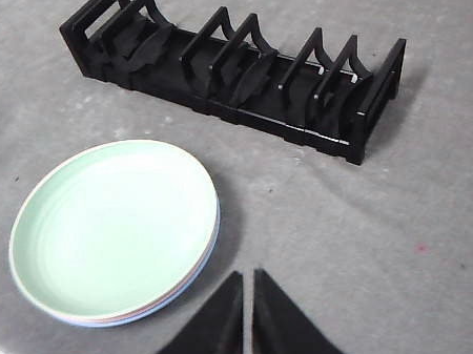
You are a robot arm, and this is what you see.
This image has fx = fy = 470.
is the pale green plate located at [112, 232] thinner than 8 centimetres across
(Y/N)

N

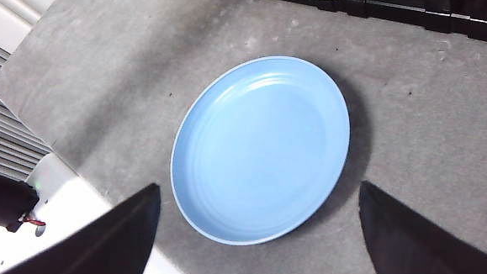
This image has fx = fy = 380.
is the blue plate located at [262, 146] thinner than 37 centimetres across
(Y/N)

Y

